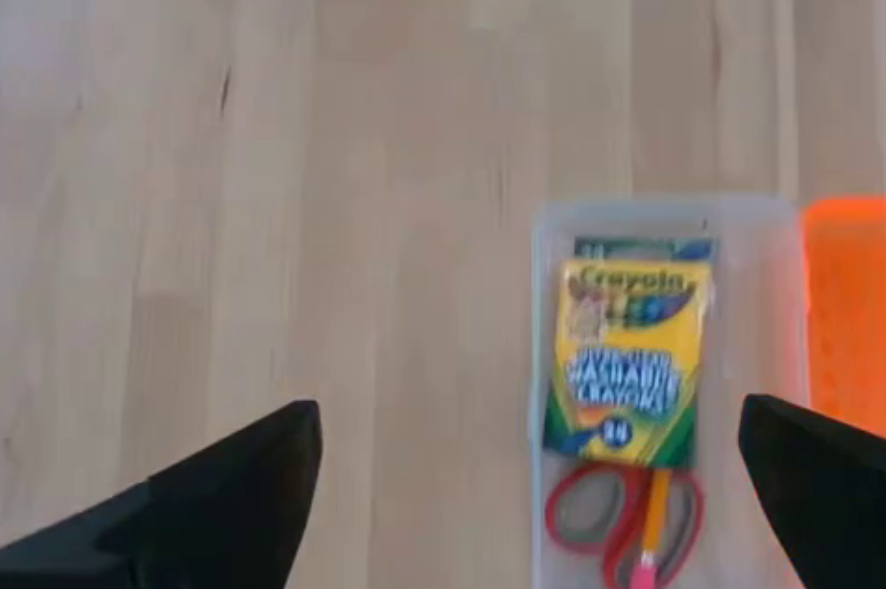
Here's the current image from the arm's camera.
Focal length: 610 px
**In a selfie-style mirrored version of this photo, is the red-handled scissors @ 607,522 on the left side?
(1) no
(2) yes**
2

**With the picture turned half a revolution, where would the red-handled scissors @ 607,522 lie relative to the gripper, right or left?
(1) left
(2) right**
1

